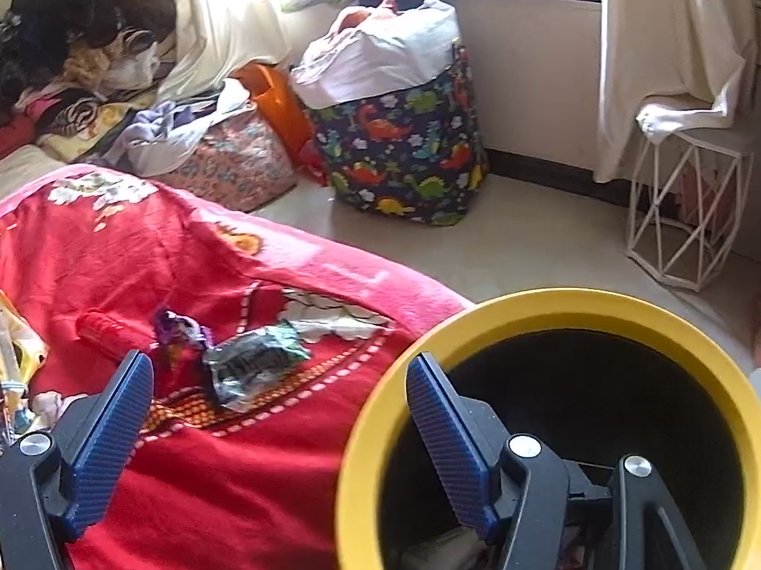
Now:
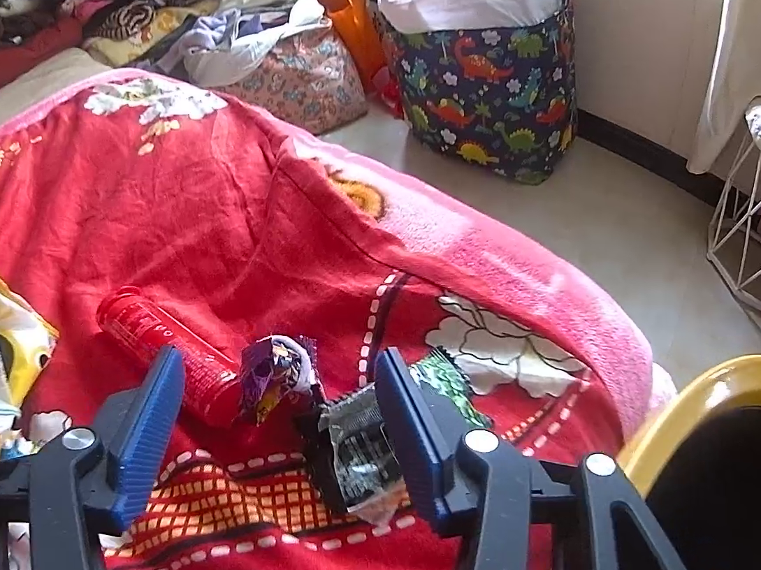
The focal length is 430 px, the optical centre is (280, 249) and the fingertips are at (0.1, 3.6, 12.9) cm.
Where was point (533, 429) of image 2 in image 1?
[347, 359]
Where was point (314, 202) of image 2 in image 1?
[208, 246]
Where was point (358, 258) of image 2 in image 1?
[236, 277]
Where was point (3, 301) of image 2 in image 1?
[14, 320]
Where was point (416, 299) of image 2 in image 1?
[269, 293]
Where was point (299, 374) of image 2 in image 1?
[190, 333]
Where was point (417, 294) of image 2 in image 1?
[269, 290]
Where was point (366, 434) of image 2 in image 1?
[232, 363]
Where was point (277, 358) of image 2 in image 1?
[172, 317]
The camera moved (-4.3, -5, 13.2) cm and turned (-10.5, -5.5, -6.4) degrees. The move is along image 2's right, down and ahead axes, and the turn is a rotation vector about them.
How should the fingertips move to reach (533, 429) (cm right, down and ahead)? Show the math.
Same point in image 1: (347, 359)
Lens distortion: too large to triangulate
Depth by eye ≈ 15.0 cm
Right of the camera ≈ 10.9 cm
Down from the camera ≈ 7.8 cm
From the fingertips = (right, down, depth) - fingertips = (10.9, 7.8, 15.0) - (0.1, 3.6, 12.9) = (10.8, 4.2, 2.1) cm
Between the fingers? no
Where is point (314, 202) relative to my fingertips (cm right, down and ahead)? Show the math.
Same point in image 1: (208, 246)
Lens distortion: small
Without the rotation = (208, 246) rotated by (10.5, 5.5, 6.4) degrees = (254, 161)
Disparity in x = 254 - 314 = -60 px
Pixels from centre = 254 - 280 = -26 px
Depth = (focal length · move right - pixels from centre · move ahead) / disparity = (430 · (-4.3) - (-26) · 13.2) / (-60) = (-1849 - (-343.2)) / (-60) = -1505.8 / (-60) = 25.1 cm
Right of the camera = (x - centre x) · depth / focal length = (314 - 280) · 25.1 / 430 = 2.0 cm
Down from the camera = (y - centre y) · depth / focal length = (202 - 249) · 25.1 / 430 = -2.7 cm
From the fingertips = (right, down, depth) - fingertips = (2.0, -2.7, 25.1) - (0.1, 3.6, 12.9) = (1.9, -6.3, 12.2) cm
Between the fingers? no
